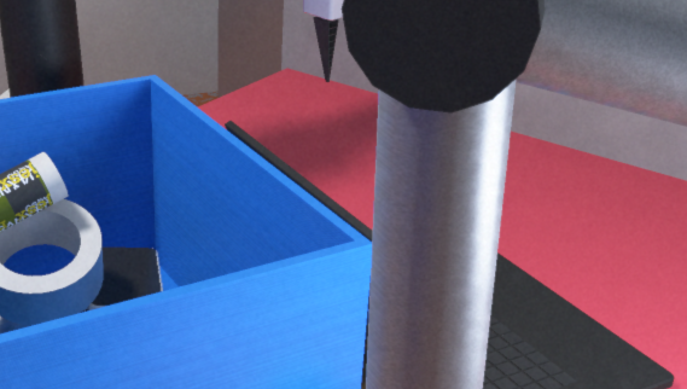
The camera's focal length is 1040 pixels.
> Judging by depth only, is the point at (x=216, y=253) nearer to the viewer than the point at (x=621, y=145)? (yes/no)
Yes.
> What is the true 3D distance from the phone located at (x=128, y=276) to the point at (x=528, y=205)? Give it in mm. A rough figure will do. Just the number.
574
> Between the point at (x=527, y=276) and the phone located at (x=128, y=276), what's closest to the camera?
phone located at (x=128, y=276)
